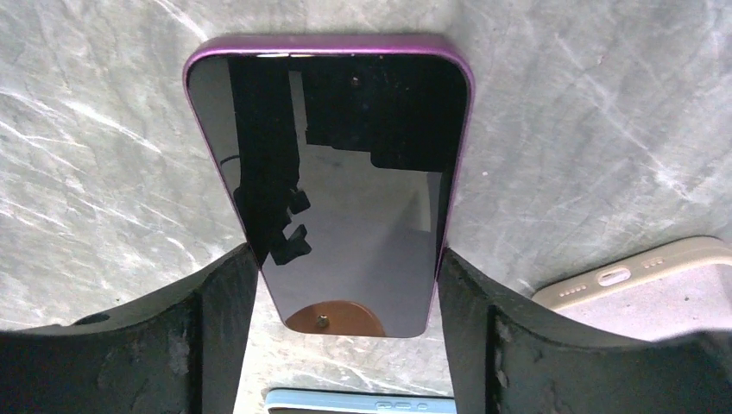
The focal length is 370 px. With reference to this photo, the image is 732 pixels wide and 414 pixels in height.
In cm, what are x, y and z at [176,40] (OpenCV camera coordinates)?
(-4.7, -4.2, 9.2)

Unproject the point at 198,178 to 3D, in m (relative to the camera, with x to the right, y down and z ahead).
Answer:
(-0.056, -0.011, 0.125)

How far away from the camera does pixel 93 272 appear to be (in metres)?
0.17

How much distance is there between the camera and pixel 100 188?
0.13 m

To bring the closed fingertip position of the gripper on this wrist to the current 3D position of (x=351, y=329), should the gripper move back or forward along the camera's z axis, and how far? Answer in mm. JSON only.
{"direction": "forward", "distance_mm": 35}

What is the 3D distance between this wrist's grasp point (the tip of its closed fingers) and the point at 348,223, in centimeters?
2.5

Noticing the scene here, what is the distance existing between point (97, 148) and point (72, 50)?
0.03 metres

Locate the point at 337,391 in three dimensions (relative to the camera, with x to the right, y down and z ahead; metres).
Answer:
(-0.020, 0.135, 0.274)

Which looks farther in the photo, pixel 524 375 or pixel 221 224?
pixel 221 224

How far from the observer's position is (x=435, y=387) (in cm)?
26.2

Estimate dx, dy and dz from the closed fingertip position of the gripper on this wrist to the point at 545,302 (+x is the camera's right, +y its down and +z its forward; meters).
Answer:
(0.084, 0.023, 0.012)

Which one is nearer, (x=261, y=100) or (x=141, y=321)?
(x=141, y=321)

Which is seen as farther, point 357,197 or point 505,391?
point 357,197

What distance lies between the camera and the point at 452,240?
0.14 m

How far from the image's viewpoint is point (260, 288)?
0.17 meters

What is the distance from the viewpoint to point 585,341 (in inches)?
2.40

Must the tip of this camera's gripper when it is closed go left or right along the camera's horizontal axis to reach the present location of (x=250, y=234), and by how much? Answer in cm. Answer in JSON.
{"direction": "left", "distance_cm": 3.5}

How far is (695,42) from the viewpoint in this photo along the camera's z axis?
0.09 m

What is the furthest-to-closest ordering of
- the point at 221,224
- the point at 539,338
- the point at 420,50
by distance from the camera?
the point at 221,224, the point at 420,50, the point at 539,338

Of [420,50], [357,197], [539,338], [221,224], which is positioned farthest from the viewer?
[221,224]

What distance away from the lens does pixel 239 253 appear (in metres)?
0.13

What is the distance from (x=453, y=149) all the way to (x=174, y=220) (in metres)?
0.11

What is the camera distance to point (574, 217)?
0.435 feet

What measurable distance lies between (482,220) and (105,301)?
0.621 feet

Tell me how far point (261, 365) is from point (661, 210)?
0.755 feet

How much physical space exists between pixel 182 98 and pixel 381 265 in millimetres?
88

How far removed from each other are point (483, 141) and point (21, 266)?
8.12 inches
